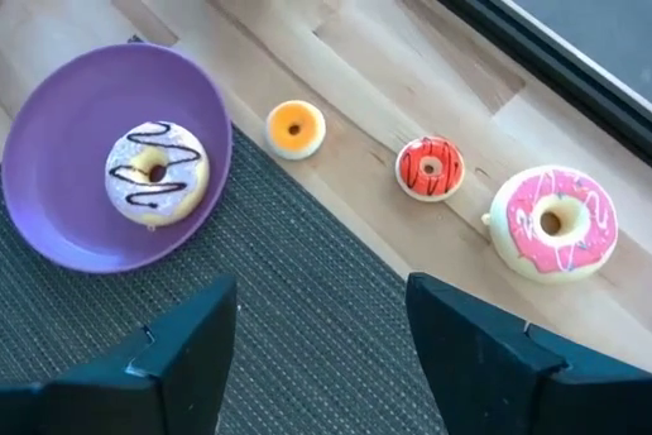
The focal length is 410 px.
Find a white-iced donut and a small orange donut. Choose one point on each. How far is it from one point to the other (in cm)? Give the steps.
White-iced donut: pixel (154, 197), depth ≈ 31.0 cm
Small orange donut: pixel (295, 124), depth ≈ 33.4 cm
Difference across the image ≈ 12.2 cm
Depth difference = 33.4 - 31.0 = 2.4 cm
Distance = sqrt(difference across the image^2 + depth difference^2) = sqrt(12.2^2 + 2.4^2) = 12.4 cm
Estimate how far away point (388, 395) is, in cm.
29.6
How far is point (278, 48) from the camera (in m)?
0.37
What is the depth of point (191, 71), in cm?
34.6
